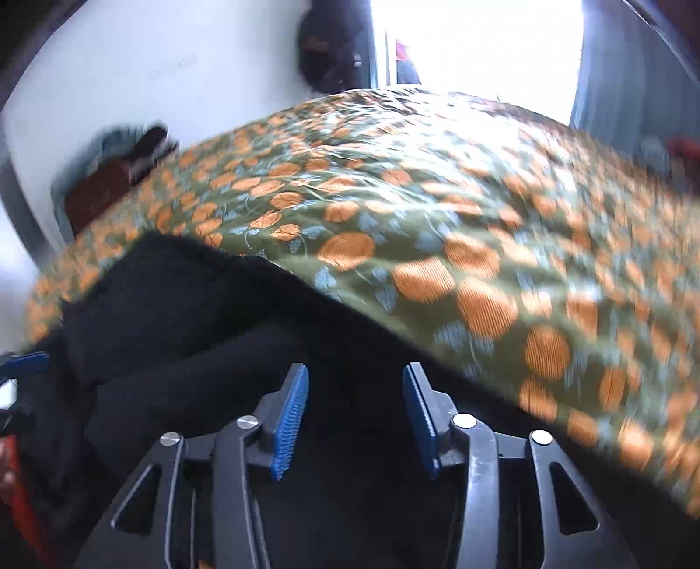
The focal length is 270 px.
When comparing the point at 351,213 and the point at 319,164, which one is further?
the point at 319,164

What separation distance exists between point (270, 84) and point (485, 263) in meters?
2.34

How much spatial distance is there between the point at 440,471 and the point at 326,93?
8.237 feet

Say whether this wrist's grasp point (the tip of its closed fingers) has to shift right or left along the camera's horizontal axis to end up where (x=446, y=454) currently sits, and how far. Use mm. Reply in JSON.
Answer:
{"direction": "right", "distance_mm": 26}

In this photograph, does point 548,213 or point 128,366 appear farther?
point 548,213

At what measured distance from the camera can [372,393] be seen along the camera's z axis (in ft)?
0.50

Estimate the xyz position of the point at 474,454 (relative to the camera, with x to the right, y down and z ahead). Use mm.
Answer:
(32, 41, 59)

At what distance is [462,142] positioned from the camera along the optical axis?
0.44 metres

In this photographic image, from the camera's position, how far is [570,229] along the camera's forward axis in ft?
0.88

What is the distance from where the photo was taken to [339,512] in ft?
0.36

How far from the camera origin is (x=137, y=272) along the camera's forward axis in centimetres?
23.7

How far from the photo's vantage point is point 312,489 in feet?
0.38

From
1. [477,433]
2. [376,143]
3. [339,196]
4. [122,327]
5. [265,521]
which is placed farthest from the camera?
[376,143]

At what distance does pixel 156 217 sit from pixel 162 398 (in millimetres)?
335

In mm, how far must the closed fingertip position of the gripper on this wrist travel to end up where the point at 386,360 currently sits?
41

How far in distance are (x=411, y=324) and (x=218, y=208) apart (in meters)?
0.29

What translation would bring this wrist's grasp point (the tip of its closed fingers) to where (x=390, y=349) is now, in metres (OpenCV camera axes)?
(0.022, -0.006, 0.041)

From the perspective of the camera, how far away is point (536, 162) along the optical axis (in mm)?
401

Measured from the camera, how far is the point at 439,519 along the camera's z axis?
0.340 ft

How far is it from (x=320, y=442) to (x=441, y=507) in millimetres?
77

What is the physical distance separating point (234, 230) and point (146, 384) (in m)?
0.18

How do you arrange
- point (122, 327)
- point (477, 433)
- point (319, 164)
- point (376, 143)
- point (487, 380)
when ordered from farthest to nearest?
point (376, 143), point (319, 164), point (122, 327), point (487, 380), point (477, 433)

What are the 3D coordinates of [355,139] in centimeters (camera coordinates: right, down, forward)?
(0.4, -30.7, 44.8)

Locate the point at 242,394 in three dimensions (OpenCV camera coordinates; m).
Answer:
(-0.072, 0.060, 0.157)

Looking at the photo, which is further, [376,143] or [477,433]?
[376,143]

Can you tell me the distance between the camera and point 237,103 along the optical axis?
4.900 feet

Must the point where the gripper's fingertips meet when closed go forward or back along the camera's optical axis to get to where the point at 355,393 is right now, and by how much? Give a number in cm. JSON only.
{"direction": "forward", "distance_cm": 2.4}
